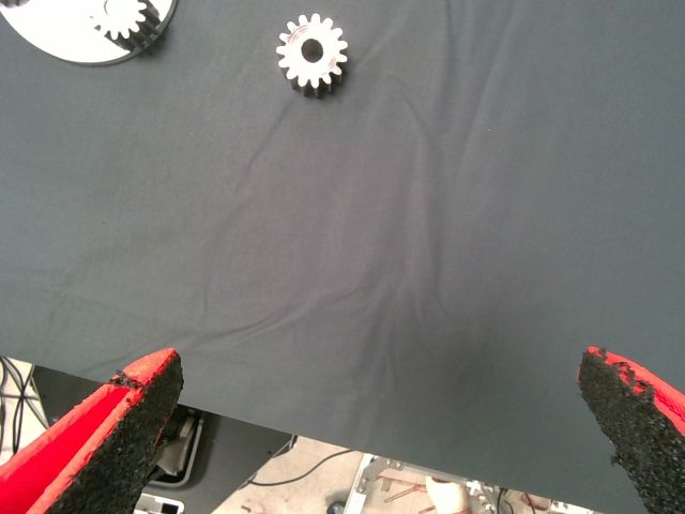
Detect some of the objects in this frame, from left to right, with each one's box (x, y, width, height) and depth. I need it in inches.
- white round plate: [0, 0, 177, 64], 12.2 in
- silver metal gear: [276, 13, 72, 83], 12.1 in

